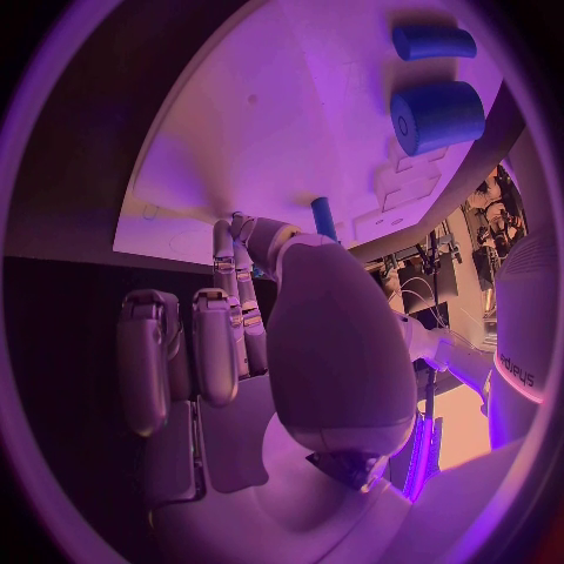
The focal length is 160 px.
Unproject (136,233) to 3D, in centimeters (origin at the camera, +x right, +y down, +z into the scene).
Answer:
(-13.6, -3.7, 11.4)

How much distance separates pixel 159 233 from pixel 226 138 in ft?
0.352

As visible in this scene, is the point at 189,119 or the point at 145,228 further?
the point at 145,228

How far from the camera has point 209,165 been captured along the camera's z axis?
0.085 meters

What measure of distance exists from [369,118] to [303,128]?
0.148 ft

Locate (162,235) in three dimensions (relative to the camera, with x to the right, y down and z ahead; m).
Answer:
(-0.117, -0.037, 0.134)

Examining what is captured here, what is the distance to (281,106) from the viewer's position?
6.3 cm

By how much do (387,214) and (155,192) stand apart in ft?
0.867

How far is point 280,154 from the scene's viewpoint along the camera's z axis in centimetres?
9.3

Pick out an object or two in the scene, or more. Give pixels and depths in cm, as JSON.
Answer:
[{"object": "peg", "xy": [323, 216], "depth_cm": 13.3}]

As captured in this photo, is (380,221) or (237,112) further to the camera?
(380,221)

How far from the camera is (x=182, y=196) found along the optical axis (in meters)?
0.101

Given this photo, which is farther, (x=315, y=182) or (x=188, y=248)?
(x=188, y=248)

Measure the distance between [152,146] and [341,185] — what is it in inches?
5.88

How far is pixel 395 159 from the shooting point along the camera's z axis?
0.095m

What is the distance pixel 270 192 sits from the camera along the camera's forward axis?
0.126 m

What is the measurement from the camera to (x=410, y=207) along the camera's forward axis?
0.179 meters

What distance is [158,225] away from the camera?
117 millimetres
